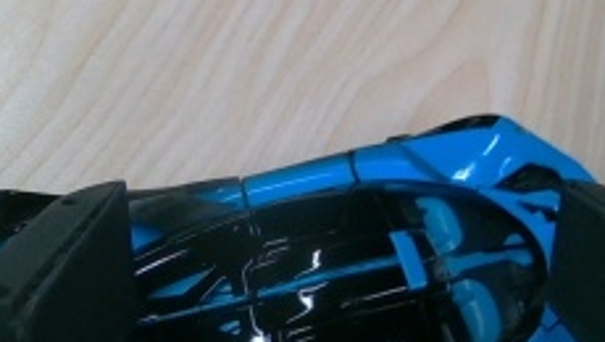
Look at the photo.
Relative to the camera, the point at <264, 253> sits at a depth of 4.2 in.
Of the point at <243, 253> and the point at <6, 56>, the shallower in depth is the point at <243, 253>.
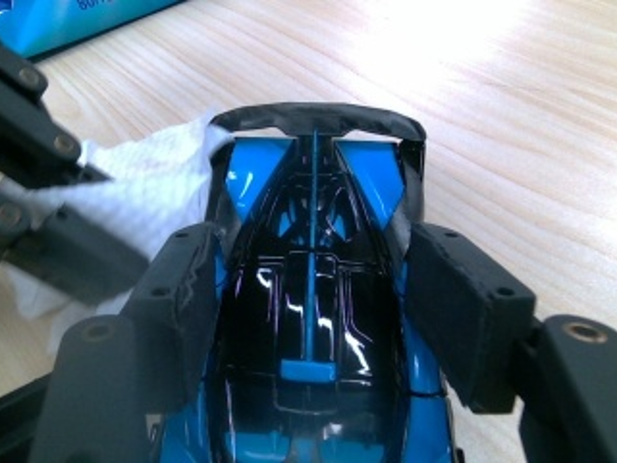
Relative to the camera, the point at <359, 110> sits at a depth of 4.9 in.
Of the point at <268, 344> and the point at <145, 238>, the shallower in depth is the point at <268, 344>.
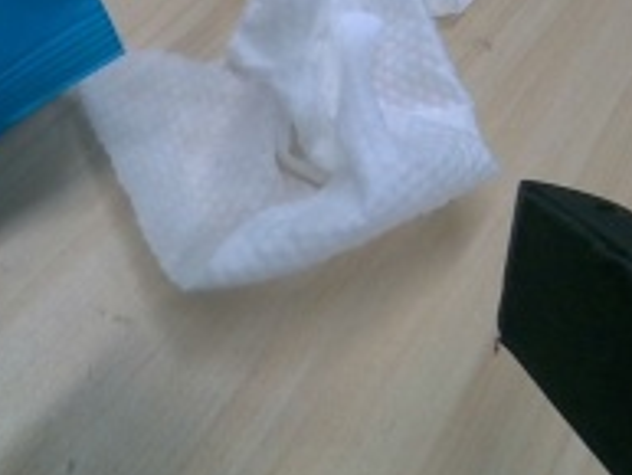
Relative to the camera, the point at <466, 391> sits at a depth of 6.7 in.
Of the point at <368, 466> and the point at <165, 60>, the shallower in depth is the point at <368, 466>.
